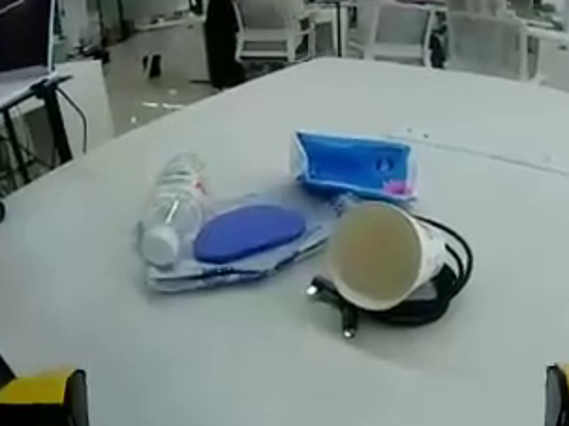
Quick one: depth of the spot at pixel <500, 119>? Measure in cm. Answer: 65.6 centimetres
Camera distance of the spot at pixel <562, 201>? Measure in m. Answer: 0.401 metres
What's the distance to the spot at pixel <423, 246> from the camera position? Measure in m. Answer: 0.239 metres
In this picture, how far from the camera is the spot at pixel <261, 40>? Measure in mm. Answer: 2863 millimetres
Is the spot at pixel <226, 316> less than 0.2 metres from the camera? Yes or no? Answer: No
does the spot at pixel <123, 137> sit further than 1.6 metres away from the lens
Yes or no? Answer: No
